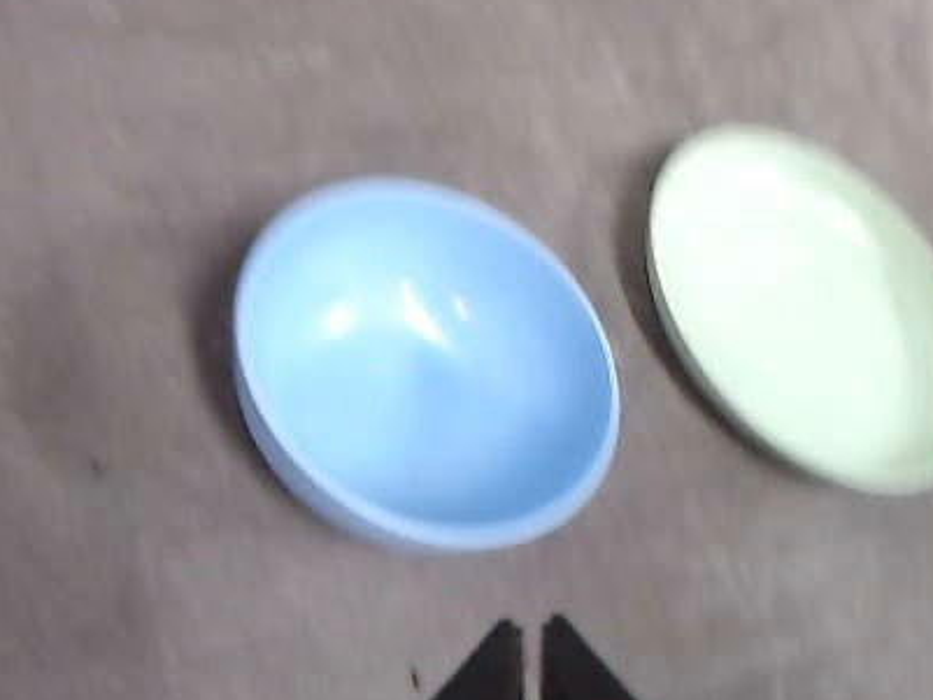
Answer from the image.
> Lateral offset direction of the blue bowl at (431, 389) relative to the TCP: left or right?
Left, as far as I can tell.
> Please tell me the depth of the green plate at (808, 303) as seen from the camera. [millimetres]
539 millimetres or so.
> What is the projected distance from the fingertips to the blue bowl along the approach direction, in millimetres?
272 millimetres or so.
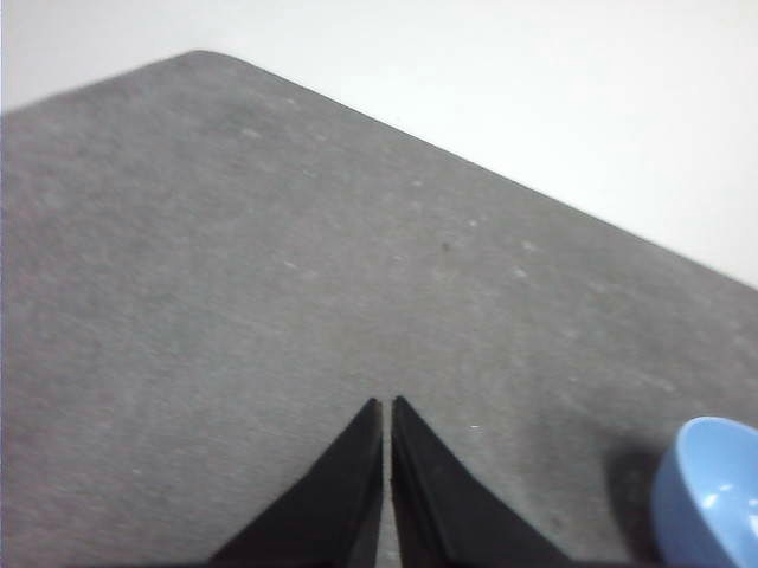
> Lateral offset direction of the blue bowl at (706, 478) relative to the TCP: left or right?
Right, as far as I can tell.
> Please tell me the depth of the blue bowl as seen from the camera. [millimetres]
315 millimetres or so.
